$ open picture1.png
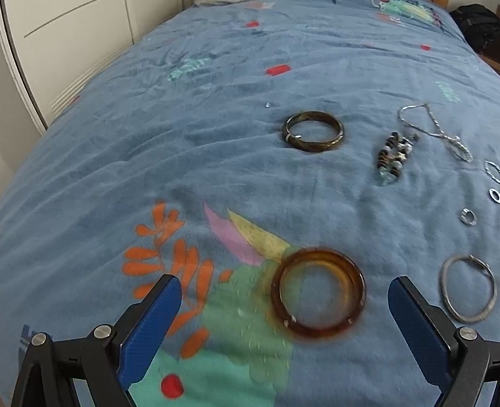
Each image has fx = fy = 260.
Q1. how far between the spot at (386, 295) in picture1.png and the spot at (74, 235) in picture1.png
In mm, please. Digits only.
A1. 332

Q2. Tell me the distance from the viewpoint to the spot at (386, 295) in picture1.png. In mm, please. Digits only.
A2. 186

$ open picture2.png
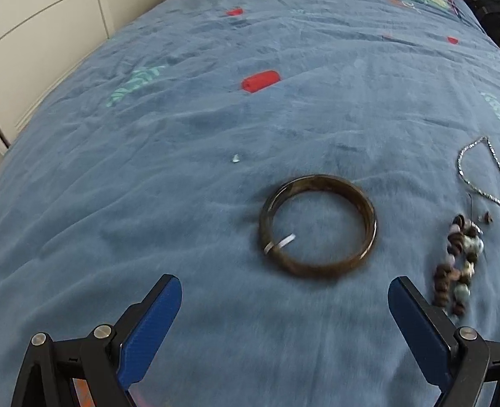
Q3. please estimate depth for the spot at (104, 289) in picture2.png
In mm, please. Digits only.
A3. 152

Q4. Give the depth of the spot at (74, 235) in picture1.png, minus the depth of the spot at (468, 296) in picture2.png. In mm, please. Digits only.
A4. 141

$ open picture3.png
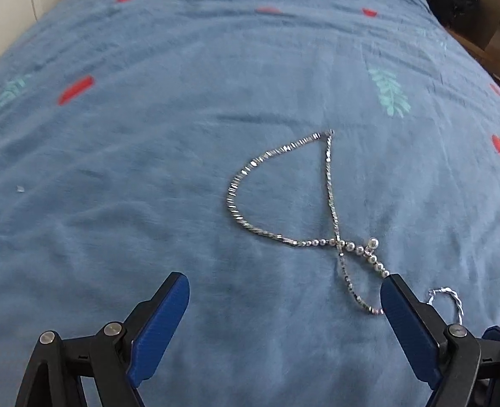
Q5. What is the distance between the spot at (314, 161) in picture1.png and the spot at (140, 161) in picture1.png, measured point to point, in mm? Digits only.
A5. 210

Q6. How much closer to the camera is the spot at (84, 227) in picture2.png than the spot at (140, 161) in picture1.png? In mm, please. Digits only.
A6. 121

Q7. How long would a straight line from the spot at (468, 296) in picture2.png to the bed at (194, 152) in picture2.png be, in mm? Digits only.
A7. 231

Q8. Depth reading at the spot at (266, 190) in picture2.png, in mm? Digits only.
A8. 180

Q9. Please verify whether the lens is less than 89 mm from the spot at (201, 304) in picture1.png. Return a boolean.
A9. false

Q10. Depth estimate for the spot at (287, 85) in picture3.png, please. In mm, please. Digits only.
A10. 225

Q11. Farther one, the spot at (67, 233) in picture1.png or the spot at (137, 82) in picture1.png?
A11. spot at (137, 82) in picture1.png

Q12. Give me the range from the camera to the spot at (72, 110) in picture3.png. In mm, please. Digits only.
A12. 200

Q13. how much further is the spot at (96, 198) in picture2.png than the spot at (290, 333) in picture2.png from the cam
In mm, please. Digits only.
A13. 69

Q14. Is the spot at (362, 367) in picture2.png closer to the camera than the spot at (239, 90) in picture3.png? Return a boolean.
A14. true

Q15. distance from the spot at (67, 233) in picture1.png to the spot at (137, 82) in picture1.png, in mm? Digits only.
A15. 345

